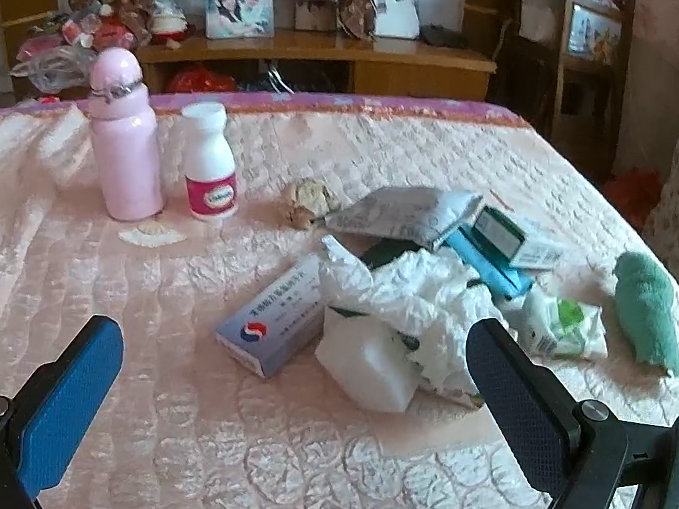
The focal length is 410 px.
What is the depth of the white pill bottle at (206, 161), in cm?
37.8
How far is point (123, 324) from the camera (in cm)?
27.9
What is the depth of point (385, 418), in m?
0.223
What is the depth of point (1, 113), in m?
0.682
